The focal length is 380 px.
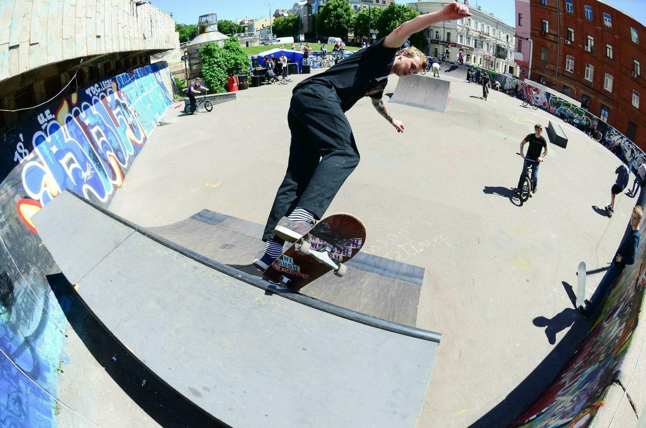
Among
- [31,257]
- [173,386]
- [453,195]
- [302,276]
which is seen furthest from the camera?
[453,195]

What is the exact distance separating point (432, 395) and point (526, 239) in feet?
14.6

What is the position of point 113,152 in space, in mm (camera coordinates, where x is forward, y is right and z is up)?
(9219, -5125, 1499)

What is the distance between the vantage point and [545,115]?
20594 millimetres

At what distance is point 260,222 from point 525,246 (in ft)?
16.2

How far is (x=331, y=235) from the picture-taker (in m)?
2.80

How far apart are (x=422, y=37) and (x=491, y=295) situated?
84784mm

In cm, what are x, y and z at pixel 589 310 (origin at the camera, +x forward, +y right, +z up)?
(502, 354, -129)

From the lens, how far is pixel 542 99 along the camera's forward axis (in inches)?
890

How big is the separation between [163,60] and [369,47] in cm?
2352

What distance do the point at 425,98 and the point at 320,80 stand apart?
53.0 ft

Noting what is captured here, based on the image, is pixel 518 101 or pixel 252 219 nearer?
pixel 252 219

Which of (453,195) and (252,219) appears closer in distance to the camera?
(252,219)

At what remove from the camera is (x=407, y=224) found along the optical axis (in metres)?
7.30

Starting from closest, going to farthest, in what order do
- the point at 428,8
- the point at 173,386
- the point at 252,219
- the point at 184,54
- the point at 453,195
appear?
the point at 173,386
the point at 252,219
the point at 453,195
the point at 184,54
the point at 428,8

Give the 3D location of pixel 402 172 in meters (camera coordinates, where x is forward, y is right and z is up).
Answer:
(9.92, 2.08, 1.10)

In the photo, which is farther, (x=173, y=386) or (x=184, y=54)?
(x=184, y=54)

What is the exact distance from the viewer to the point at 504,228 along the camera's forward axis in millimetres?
7473

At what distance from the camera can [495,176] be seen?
399 inches

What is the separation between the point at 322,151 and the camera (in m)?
2.96

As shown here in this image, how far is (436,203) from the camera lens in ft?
27.2

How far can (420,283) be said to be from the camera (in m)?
4.54

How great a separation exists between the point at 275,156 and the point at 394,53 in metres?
8.10
